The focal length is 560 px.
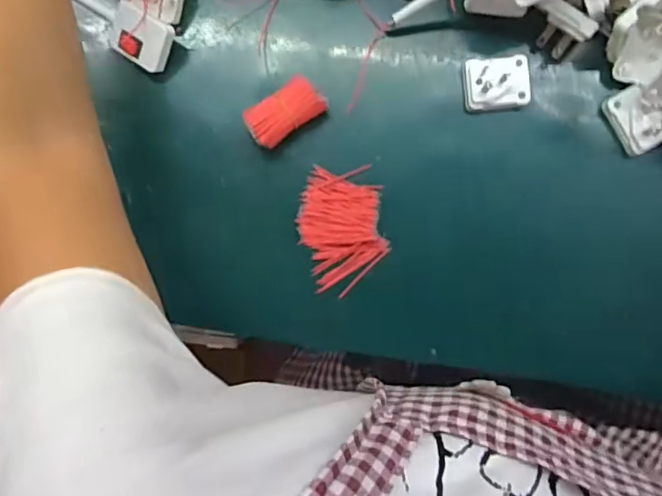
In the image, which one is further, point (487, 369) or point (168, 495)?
point (487, 369)

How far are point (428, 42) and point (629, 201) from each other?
0.199 meters

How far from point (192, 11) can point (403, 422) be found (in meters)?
0.357

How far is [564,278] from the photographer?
0.441 m

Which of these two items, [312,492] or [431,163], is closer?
[312,492]

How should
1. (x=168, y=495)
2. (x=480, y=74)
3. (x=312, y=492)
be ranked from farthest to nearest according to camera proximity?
(x=480, y=74)
(x=312, y=492)
(x=168, y=495)

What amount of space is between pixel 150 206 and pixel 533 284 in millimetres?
308

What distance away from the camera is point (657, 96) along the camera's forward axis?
406 mm

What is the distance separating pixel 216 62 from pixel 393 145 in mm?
155

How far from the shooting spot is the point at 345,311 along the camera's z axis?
469mm

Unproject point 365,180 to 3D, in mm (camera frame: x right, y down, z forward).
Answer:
(28, -54, 448)

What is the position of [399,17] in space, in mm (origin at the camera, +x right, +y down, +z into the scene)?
(51, -174, 426)

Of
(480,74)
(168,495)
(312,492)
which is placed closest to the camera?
(168,495)

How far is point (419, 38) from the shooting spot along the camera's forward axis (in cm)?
44.1

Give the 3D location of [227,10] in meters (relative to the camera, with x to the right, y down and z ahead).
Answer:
(-0.084, -0.191, 0.454)

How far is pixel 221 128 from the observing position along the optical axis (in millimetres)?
447

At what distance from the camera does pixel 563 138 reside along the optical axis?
1.437ft

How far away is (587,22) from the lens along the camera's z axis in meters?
0.397

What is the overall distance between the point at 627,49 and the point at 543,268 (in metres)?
0.172

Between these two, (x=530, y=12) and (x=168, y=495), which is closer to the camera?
(x=168, y=495)

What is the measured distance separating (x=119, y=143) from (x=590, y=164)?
1.209 ft

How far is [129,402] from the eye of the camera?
23.2 cm

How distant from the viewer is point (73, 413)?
8.93 inches
